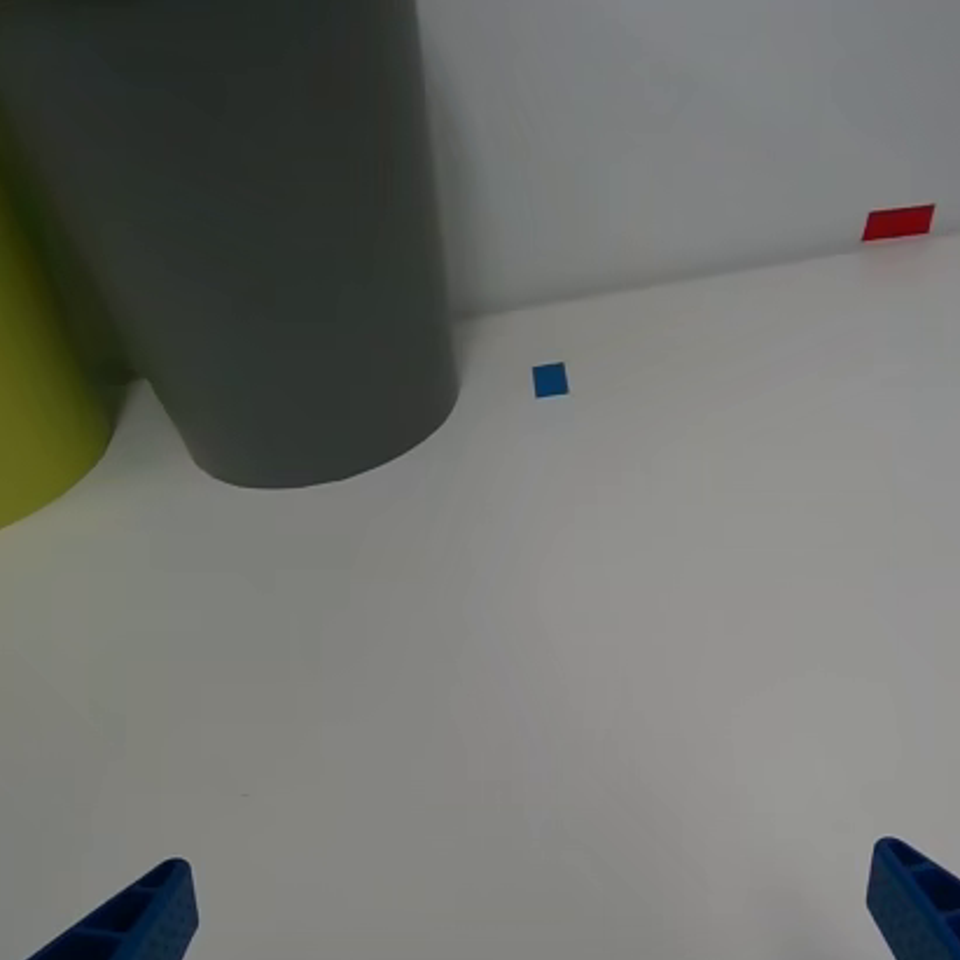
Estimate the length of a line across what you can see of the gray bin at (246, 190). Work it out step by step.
Actual size ~ 18.4 cm
Edges: (51, 224), (434, 181)
Apparent size = sqrt((434 - 51)**2 + (224 - 181)**2) = 385 px
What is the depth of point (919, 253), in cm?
55.9
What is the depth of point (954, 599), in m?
0.344
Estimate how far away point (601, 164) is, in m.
0.551
